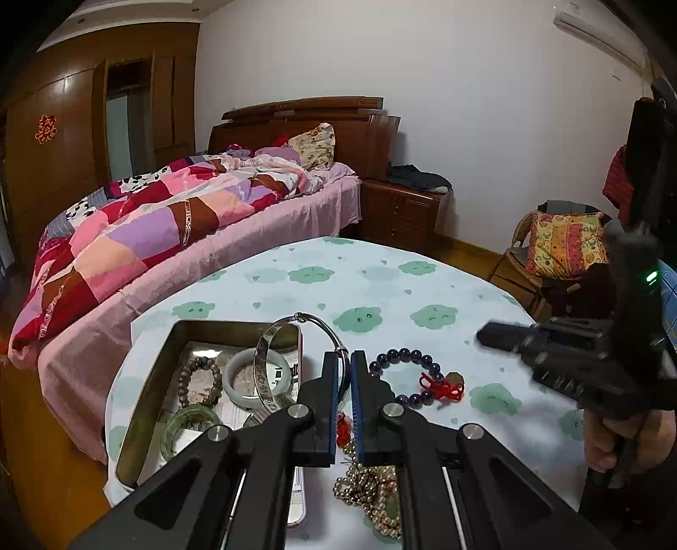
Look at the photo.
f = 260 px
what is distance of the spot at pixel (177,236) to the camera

748mm.

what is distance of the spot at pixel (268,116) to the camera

1888mm.

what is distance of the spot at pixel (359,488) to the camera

162mm.

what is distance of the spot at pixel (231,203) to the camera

977mm.

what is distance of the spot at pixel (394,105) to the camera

1511mm.

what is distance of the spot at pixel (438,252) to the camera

1805mm.

